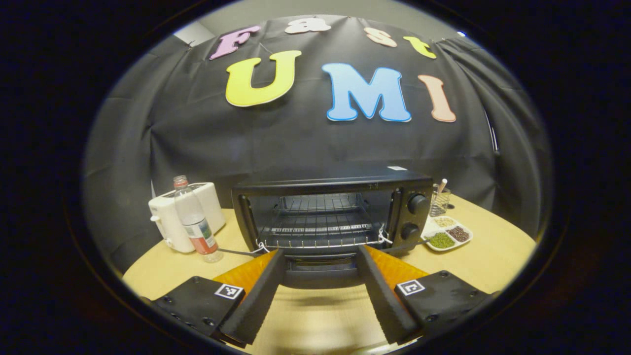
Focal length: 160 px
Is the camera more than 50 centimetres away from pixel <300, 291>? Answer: Nope.
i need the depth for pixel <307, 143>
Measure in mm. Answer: 559 millimetres.
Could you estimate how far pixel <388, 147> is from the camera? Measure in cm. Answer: 54.8 centimetres.
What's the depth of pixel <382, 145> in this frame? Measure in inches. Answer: 21.6 inches.
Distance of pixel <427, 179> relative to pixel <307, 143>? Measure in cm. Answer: 43.1 centimetres.
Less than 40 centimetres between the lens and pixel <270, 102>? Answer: Nope.
